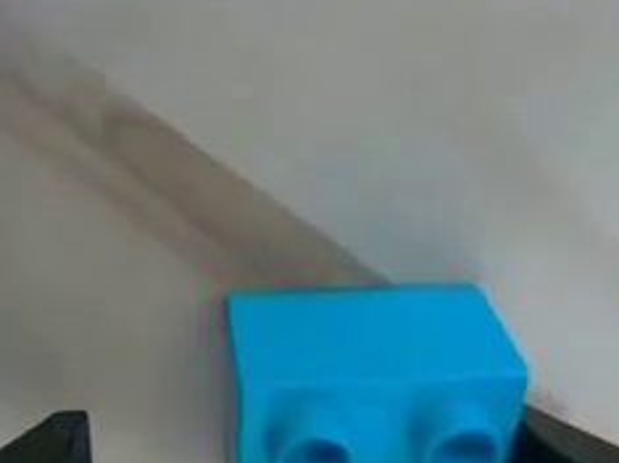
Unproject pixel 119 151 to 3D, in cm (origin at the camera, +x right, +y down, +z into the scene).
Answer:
(-2.4, -1.0, 10.7)

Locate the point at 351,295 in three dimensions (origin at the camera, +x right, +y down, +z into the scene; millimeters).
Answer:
(5, 9, 117)

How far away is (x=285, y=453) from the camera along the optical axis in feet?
0.312

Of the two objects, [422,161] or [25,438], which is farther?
[422,161]

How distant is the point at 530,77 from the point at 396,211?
23 millimetres

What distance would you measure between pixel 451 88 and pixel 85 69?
45mm

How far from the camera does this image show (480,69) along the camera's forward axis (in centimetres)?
11.0

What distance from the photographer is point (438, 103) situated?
11.1 cm

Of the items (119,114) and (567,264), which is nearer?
(119,114)

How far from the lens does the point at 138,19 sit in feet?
0.329

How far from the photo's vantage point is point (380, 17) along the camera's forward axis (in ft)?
0.345

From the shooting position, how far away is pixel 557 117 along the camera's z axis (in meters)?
0.115

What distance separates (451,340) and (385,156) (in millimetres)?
25

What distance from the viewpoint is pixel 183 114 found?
106 mm

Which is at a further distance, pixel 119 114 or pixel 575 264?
pixel 575 264

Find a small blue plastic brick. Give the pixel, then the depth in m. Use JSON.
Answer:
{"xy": [370, 432], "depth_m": 0.100}

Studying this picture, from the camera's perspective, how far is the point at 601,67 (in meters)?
0.113
